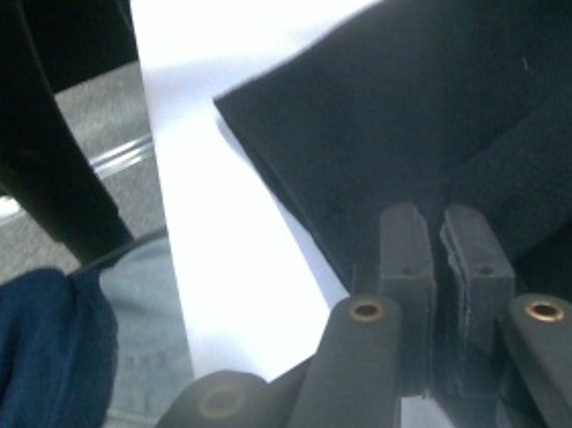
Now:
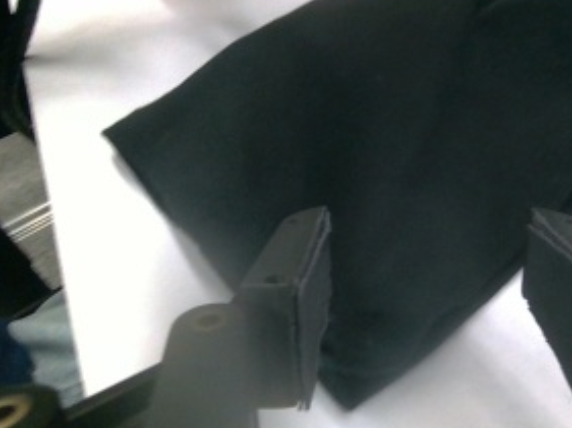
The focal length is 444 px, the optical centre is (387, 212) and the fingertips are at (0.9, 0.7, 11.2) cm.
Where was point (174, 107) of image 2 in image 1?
[290, 83]
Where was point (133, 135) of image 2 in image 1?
[249, 107]
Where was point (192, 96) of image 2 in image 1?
[307, 74]
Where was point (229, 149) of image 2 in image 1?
[344, 129]
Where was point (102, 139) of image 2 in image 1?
[215, 106]
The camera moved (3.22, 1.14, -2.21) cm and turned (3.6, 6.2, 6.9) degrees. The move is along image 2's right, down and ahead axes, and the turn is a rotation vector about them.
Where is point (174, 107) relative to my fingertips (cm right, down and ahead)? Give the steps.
Match in image 1: (290, 83)
Lens distortion: small
With the camera's turn undone = (290, 83) rotated by (-3.6, -6.2, -6.9) degrees = (227, 125)
Parallax in x = 227 − 174 = 53 px
Pixels from centre = 227 − 387 = -160 px
Depth = (focal length × move right − pixels from centre × move ahead) ÷ parallax = (444 × 3.22 − (-160) × (-2.21)) ÷ 53 = (1429.68 − 353.6) ÷ 53 = 1076.08 ÷ 53 = 20.3 cm
Right of the camera = (x − centre x) × depth ÷ focal length = (174 − 387) × 20.3 ÷ 444 = -9.7 cm
Down from the camera = (y − centre y) × depth ÷ focal length = (107 − 212) × 20.3 ÷ 444 = -4.8 cm
Offset = (right, down, depth) − fingertips = (-9.7, -4.8, 20.3) − (0.9, 0.7, 11.2) = (-10.6, -5.5, 9.1) cm
If I closed now, would that point be between the fingertips? no
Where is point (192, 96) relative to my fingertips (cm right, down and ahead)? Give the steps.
Match in image 1: (307, 74)
Lens distortion: small
With the camera's turn undone = (307, 74) rotated by (-3.6, -6.2, -6.9) degrees = (243, 114)
Parallax in x = 243 − 192 = 51 px
Pixels from centre = 243 − 387 = -144 px
Depth = (focal length × move right − pixels from centre × move ahead) ÷ parallax = (444 × 3.22 − (-144) × (-2.21)) ÷ 51 = (1429.68 − 318.24) ÷ 51 = 1111.44 ÷ 51 = 21.8 cm
Right of the camera = (x − centre x) × depth ÷ focal length = (192 − 387) × 21.8 ÷ 444 = -9.6 cm
Down from the camera = (y − centre y) × depth ÷ focal length = (96 − 212) × 21.8 ÷ 444 = -5.7 cm
Offset = (right, down, depth) − fingertips = (-9.6, -5.7, 21.8) − (0.9, 0.7, 11.2) = (-10.5, -6.4, 10.6) cm
If I closed now, would that point be between the fingertips? no
